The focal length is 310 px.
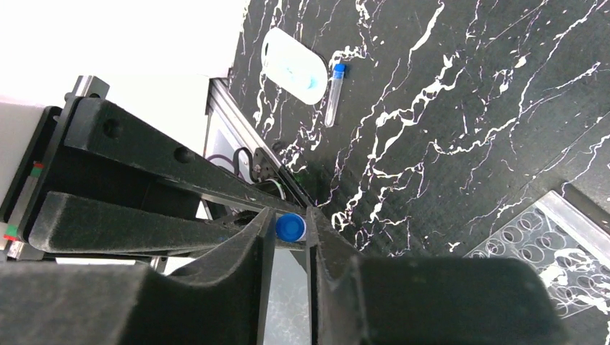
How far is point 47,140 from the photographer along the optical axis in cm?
12.9

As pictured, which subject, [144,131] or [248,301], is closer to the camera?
[248,301]

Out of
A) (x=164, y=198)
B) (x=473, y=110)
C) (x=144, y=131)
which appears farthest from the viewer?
(x=473, y=110)

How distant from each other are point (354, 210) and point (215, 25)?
45.0cm

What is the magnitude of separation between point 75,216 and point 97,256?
4.5 centimetres

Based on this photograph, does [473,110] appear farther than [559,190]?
Yes

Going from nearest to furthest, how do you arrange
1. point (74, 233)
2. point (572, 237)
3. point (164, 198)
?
point (74, 233)
point (164, 198)
point (572, 237)

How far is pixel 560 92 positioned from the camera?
0.237 meters

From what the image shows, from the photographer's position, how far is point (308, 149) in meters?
0.485

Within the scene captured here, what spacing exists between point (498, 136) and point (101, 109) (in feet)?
0.969

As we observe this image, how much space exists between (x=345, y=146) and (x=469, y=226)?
0.182 metres

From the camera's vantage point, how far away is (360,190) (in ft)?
1.372

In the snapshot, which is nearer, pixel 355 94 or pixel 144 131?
pixel 144 131

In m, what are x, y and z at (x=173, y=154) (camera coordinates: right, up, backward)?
(-0.062, 0.008, -0.148)

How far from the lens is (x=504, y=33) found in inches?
10.18

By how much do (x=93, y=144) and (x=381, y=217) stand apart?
0.337m

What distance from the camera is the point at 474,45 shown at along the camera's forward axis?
0.277m

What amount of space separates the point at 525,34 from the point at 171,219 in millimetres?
291

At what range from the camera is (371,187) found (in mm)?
402

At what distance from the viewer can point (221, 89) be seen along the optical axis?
68.7 cm

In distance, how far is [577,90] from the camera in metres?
0.230

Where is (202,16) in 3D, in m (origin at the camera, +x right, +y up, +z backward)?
(-0.190, 0.289, -0.578)

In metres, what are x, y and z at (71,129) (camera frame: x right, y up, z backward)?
(-0.093, 0.017, -0.123)
